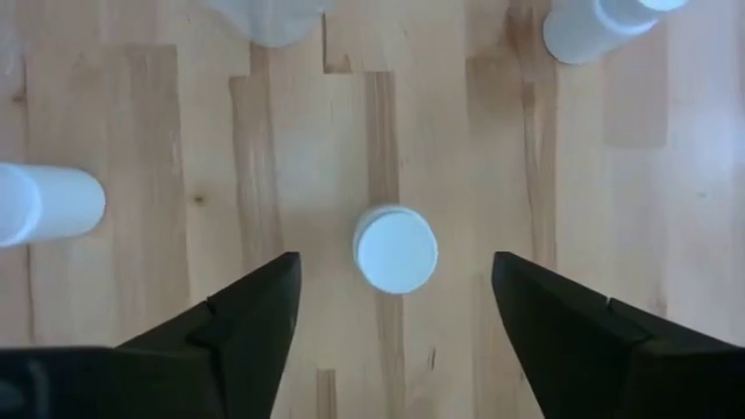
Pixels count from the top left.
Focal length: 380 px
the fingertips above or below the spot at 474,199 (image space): below
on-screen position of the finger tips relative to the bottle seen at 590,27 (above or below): below
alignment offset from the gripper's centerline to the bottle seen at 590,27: right: 10.5 cm, up: 7.7 cm
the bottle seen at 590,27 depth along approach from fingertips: 12.3 cm
